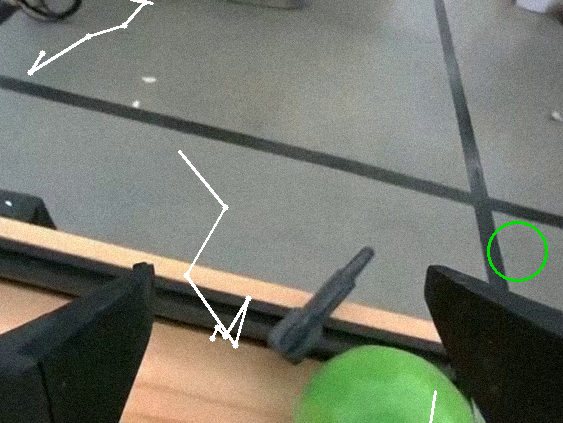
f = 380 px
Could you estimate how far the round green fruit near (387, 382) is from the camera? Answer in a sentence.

The distance from the camera to the round green fruit near (387, 382) is 16.9cm.

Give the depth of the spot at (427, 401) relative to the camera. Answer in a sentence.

Seen from the camera, the spot at (427, 401) lies at a depth of 16.5cm.

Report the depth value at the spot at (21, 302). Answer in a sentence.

From the viewpoint of this photo, the spot at (21, 302) is 21.8cm away.

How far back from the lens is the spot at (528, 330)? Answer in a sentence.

From the viewpoint of this photo, the spot at (528, 330) is 7.3cm away.

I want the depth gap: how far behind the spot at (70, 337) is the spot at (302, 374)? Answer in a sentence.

The extra depth of the spot at (302, 374) over the spot at (70, 337) is 16.3cm.

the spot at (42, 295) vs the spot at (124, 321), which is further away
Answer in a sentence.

Of the two, the spot at (42, 295) and the spot at (124, 321), the farther is the spot at (42, 295).

